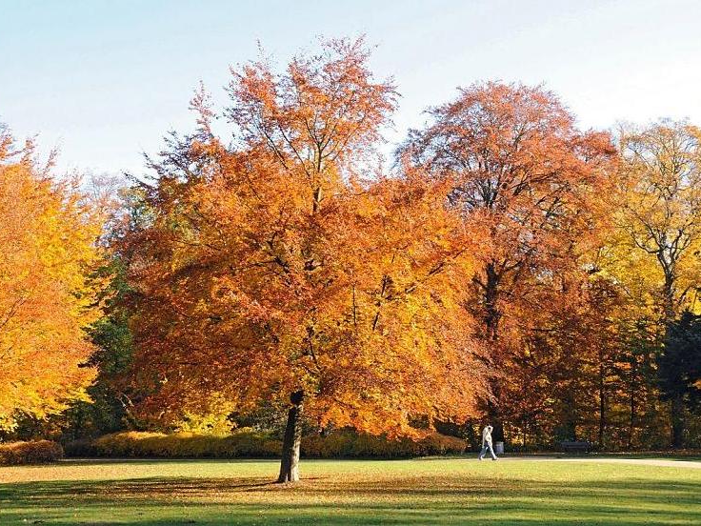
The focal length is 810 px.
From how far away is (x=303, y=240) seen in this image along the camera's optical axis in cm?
1989

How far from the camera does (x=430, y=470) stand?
26.7 metres

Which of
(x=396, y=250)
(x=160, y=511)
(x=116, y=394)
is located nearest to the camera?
(x=160, y=511)

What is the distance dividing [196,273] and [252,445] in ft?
68.2

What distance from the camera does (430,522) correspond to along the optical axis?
13.7 meters

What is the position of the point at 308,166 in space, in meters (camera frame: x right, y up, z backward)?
(-1.16, 2.65, -22.28)

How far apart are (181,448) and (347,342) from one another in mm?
23512

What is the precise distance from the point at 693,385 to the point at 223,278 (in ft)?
85.2

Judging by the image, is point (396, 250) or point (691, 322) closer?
point (396, 250)

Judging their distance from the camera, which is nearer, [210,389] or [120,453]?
[210,389]

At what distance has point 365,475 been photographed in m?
24.7

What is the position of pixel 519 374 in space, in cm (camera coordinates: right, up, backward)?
(821, -543, -3932)

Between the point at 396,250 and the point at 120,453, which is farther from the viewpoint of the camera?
the point at 120,453

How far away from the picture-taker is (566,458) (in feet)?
105

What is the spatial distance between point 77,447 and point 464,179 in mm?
23764

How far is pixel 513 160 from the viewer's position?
39603 mm

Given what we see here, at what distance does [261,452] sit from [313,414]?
19.6 m

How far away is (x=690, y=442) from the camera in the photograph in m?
41.0

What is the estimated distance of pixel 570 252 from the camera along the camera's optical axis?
40265mm

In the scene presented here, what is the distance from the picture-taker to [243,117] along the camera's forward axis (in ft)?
71.3

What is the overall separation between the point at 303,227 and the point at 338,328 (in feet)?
8.55

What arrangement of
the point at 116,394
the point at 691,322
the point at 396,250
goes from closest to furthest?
the point at 396,250
the point at 691,322
the point at 116,394

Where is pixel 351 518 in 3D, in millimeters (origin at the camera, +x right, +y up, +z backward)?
(26, -4505, -14323)
